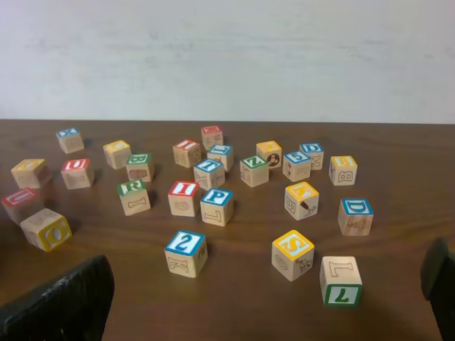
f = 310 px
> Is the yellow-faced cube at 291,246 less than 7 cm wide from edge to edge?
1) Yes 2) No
1)
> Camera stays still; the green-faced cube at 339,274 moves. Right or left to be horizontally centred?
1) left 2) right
1)
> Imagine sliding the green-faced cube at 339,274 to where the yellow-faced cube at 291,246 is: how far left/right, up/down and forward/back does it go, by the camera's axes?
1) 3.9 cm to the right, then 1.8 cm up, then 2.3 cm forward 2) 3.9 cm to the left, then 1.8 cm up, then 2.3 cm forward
2)
